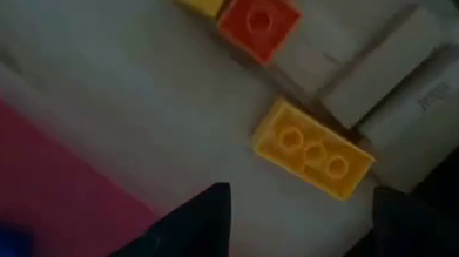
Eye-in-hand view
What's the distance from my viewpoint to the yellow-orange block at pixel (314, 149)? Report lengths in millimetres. 217 mm
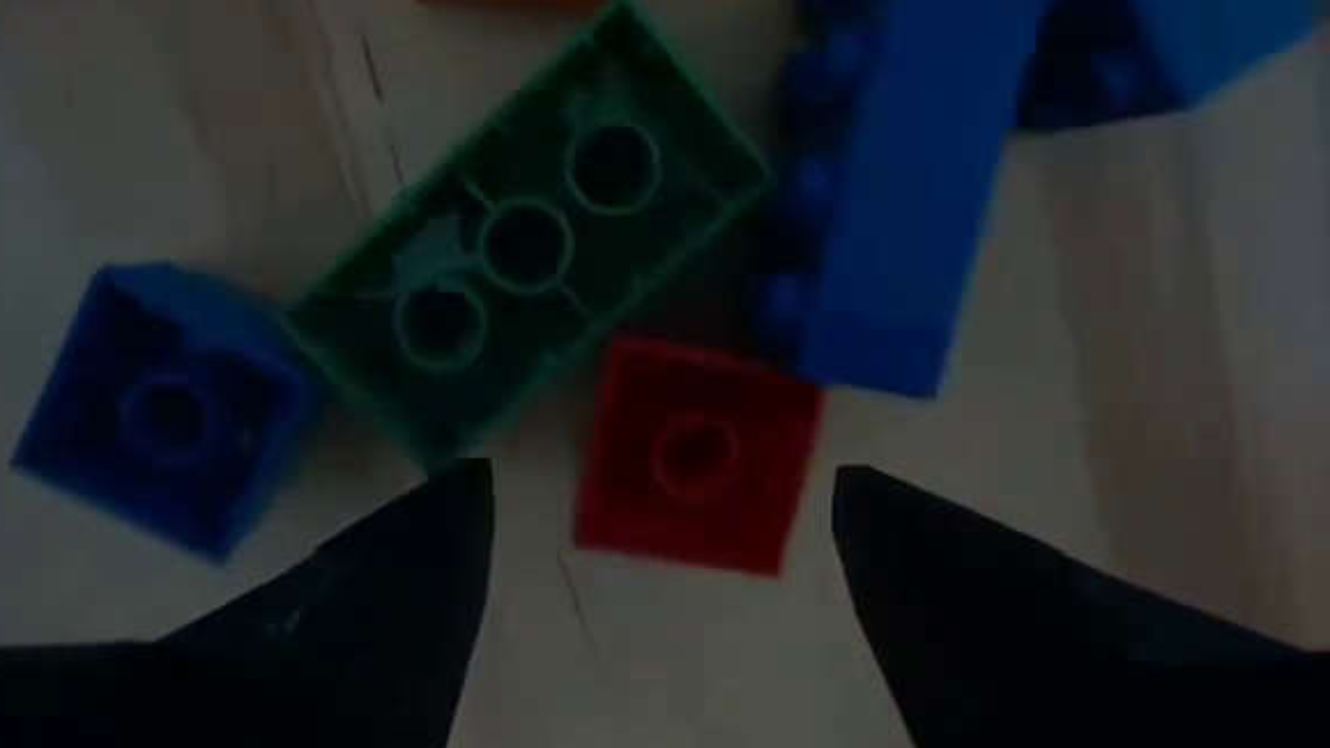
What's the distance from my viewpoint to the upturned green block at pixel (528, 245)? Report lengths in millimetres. 105 mm
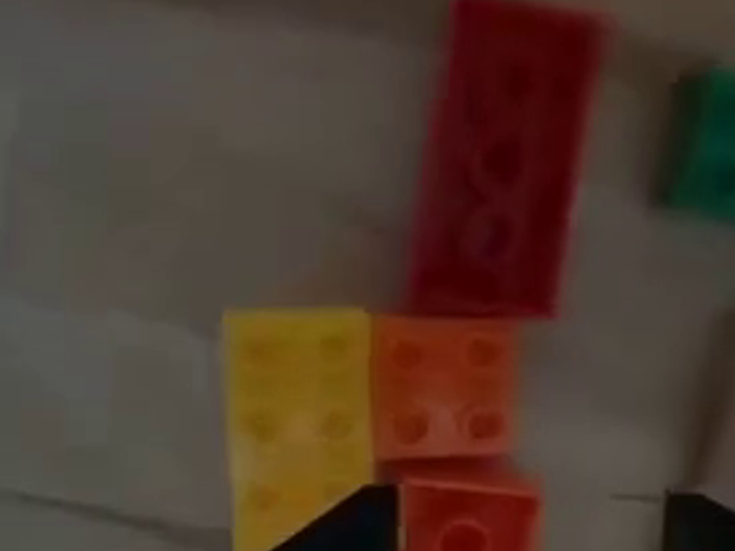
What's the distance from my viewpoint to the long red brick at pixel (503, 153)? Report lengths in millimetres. 183 mm
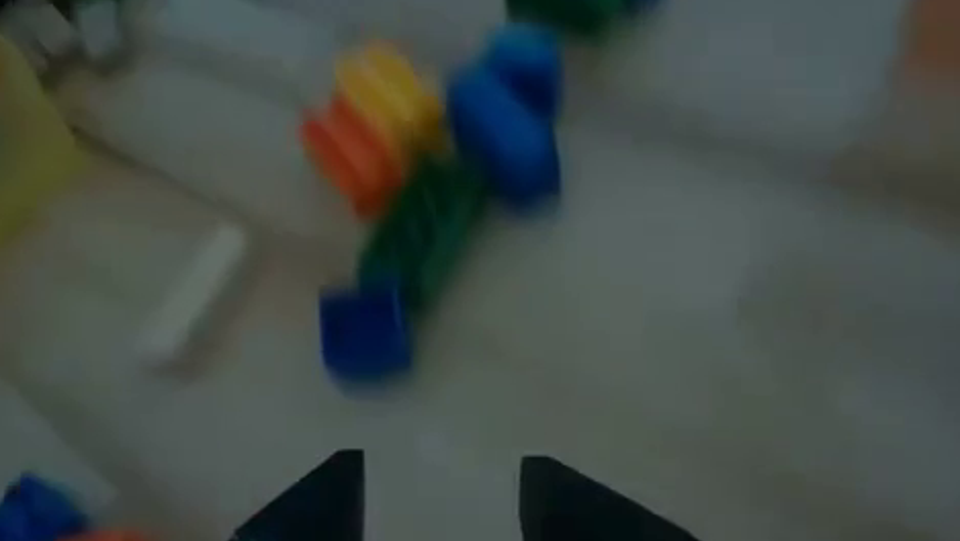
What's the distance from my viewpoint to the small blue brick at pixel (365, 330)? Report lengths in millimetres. 253 mm
